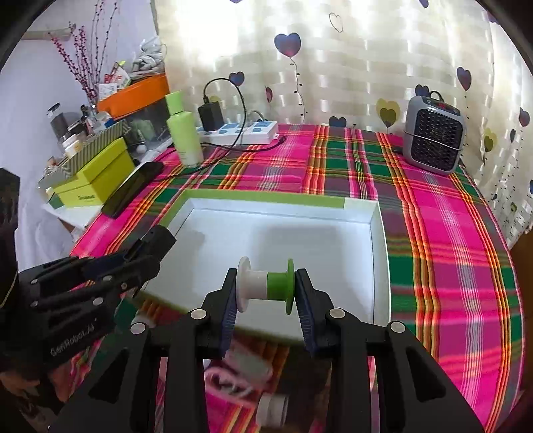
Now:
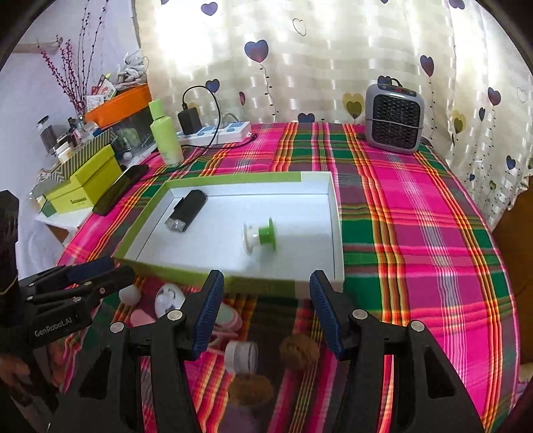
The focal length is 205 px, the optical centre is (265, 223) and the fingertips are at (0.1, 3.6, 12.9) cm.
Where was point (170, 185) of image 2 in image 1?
[189, 194]
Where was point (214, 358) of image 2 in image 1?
[238, 410]
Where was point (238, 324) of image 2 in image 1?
[268, 375]
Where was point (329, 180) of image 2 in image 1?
[374, 210]
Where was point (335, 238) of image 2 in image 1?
[380, 279]
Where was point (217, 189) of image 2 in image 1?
[246, 204]
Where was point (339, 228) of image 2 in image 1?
[387, 271]
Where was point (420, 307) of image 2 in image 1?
[447, 355]
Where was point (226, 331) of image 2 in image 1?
[256, 385]
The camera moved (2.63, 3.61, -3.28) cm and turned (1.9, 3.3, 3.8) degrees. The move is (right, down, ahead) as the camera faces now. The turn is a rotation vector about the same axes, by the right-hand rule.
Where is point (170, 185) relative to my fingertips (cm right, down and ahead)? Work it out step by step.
In image 1: (189, 194)
Lens distortion: too large to triangulate
Depth ≈ 29.1 cm
Right of the camera ≈ -14.8 cm
Down from the camera ≈ -5.9 cm
From the fingertips = (right, down, depth) − fingertips = (-14.8, -5.9, 29.1) − (0.1, 3.6, 12.9) = (-14.9, -9.5, 16.2) cm
Is that point where the fingertips would close? no
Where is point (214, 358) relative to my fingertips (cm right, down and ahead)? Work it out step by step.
In image 1: (238, 410)
Lens distortion: too large to triangulate
Depth ≈ 14.1 cm
Right of the camera ≈ -4.2 cm
Down from the camera ≈ 11.3 cm
From the fingertips = (right, down, depth) − fingertips = (-4.2, 11.3, 14.1) − (0.1, 3.6, 12.9) = (-4.3, 7.7, 1.2) cm
Is that point where the fingertips would close? no
